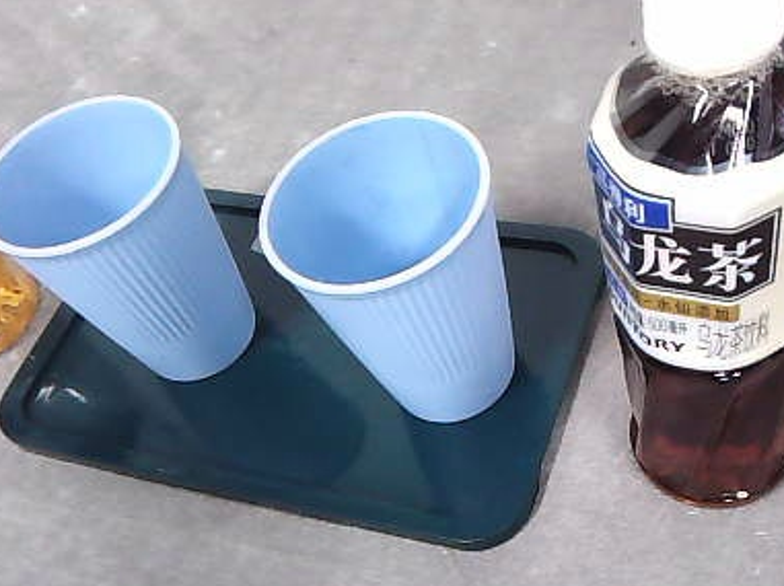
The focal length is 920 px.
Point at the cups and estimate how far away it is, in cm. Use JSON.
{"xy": [120, 235], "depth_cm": 34.3}
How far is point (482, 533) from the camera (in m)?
0.363
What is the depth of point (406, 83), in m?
0.514
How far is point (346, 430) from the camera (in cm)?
40.3
